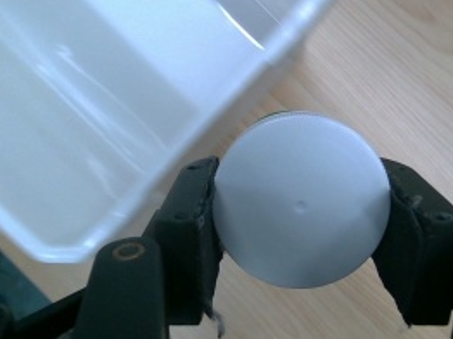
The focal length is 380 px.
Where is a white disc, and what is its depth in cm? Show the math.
Location: (301, 198)
Opposite edges: (215, 199), (389, 199)
Size in the image = 389 − 215 = 174 px
Actual size ≈ 4.0 cm
Distance = focal length × actual size / size in the image = 380 × 4.0 / 174 = 8.7 cm
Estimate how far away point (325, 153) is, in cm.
8.4
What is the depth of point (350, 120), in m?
0.26
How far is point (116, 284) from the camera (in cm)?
6.0
